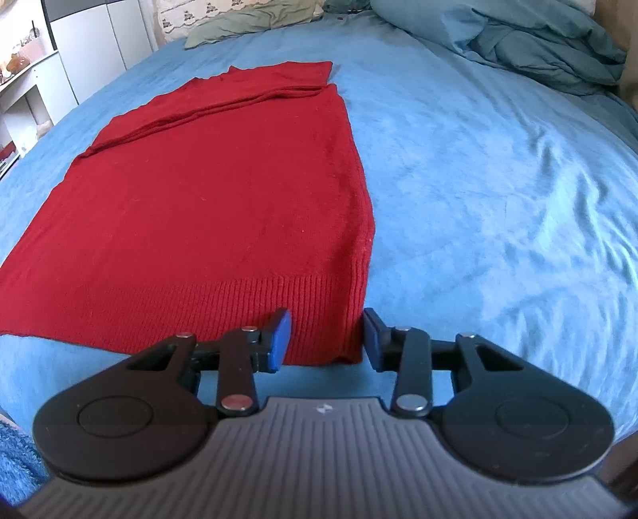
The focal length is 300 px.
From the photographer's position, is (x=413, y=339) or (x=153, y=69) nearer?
(x=413, y=339)

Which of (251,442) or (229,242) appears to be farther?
(229,242)

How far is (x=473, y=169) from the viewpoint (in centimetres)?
22.4

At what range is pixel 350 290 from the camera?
138mm

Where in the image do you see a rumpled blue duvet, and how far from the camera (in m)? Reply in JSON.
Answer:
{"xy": [538, 43], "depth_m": 0.314}

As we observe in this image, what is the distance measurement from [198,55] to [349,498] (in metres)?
1.200

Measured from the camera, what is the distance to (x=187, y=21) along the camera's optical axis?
3.818 feet

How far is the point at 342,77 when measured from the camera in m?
0.363

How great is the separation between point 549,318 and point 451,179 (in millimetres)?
131

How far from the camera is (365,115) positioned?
28.8cm

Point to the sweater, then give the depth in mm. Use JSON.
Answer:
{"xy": [207, 208], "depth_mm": 191}

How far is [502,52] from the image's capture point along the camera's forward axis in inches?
14.11

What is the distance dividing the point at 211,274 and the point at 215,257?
12mm

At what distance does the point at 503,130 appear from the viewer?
264 millimetres

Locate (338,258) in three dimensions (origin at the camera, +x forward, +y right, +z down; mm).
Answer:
(152, 7, 3)

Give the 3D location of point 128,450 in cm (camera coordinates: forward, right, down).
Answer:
(3.6, -3.7, 3.7)

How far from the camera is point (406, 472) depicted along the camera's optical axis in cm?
3.8

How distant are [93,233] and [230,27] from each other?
1262 mm

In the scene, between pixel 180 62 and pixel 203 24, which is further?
pixel 203 24
